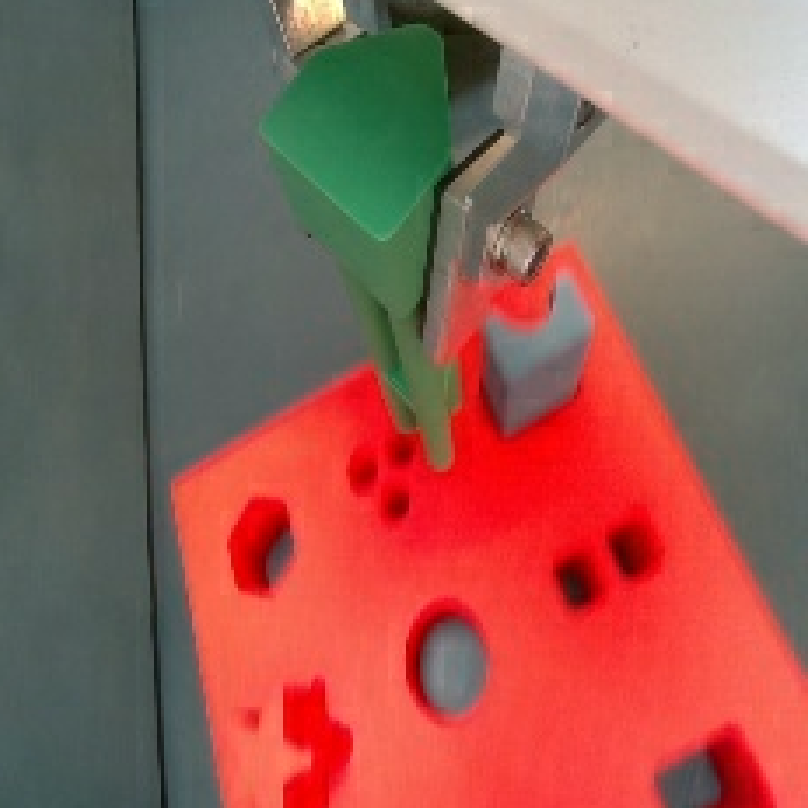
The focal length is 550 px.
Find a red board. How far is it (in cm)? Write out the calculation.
Position in the image: (627, 634)
Edge pixels: (221, 779), (719, 516)
Size in the image = sqrt((719 - 221)**2 + (779 - 516)**2) = 563 px
Real size ~ 23.0 cm
Distance from the camera = focal length * real size / size in the image = 550 * 23.0 / 563 = 22.5 cm
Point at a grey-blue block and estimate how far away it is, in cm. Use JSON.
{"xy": [529, 376], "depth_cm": 21.7}
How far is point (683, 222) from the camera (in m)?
0.321
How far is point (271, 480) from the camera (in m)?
0.278
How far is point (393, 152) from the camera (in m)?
0.112
